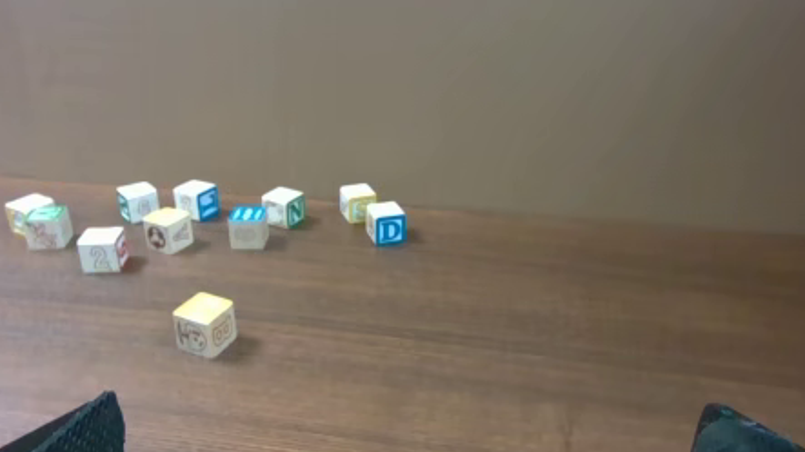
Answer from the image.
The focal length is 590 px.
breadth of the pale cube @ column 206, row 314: 3.9 cm
